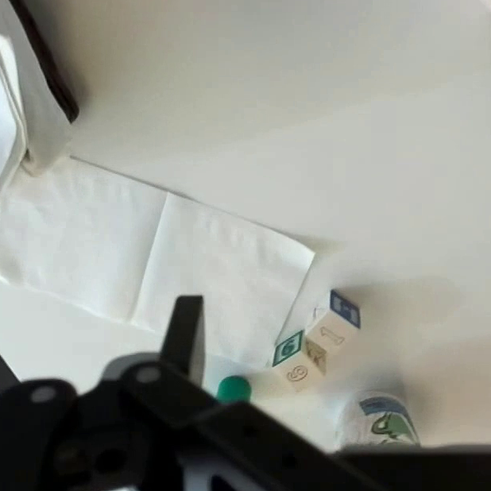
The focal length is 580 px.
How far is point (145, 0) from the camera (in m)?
0.379
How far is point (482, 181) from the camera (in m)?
0.397
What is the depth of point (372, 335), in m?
0.461
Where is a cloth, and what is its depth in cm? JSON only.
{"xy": [107, 242], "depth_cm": 45.9}
